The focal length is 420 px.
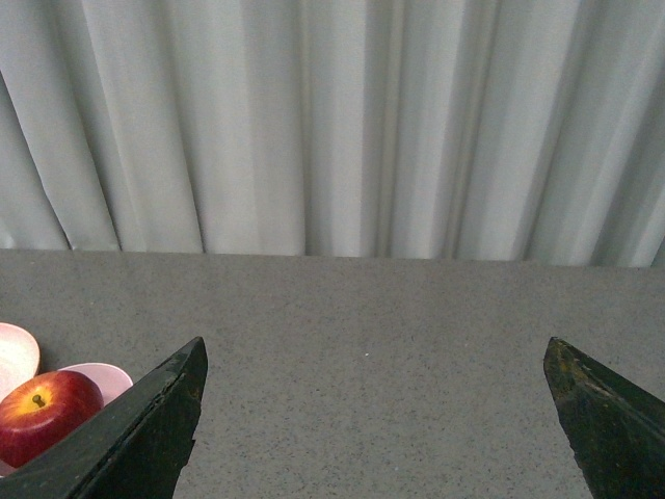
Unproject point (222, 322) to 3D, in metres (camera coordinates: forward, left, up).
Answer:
(0.549, 0.146, -0.091)

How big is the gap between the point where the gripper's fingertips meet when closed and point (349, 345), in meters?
0.42

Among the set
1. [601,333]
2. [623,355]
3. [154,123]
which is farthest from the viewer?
[154,123]

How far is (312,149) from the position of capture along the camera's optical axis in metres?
0.64

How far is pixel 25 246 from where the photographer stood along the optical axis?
0.71m

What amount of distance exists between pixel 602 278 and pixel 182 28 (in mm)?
714

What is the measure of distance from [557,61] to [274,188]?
425 millimetres

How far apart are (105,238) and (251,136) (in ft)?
1.04

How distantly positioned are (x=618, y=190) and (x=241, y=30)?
23.66 inches

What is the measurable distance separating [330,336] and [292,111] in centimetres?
31.9

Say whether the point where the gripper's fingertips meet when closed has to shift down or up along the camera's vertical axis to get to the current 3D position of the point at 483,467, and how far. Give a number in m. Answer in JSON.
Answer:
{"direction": "down", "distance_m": 0.173}

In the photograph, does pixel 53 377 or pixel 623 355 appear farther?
pixel 623 355

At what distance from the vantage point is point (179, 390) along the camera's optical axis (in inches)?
3.29

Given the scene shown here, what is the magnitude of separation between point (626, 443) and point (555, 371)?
0.02 metres

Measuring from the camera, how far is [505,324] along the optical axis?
1.795ft

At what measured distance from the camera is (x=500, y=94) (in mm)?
598

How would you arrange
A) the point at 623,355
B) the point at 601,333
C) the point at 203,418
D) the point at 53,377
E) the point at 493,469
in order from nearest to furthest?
1. the point at 53,377
2. the point at 493,469
3. the point at 203,418
4. the point at 623,355
5. the point at 601,333

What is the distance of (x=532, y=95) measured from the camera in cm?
56.8

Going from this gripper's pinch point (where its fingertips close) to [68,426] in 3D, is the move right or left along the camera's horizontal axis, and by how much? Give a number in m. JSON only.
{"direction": "left", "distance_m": 0.216}

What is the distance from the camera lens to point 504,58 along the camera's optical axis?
574 mm

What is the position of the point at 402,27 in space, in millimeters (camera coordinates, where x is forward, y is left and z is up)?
(556, -94, 307)

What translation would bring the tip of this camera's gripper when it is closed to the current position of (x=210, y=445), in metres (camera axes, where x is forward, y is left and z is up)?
(0.294, 0.125, -0.161)

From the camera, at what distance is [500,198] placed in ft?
2.16

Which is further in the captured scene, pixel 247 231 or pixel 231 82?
pixel 247 231

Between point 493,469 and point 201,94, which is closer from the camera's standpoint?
point 493,469

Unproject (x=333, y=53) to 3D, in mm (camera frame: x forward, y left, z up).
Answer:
(551, 0, 269)

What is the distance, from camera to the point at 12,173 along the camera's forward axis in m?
0.62
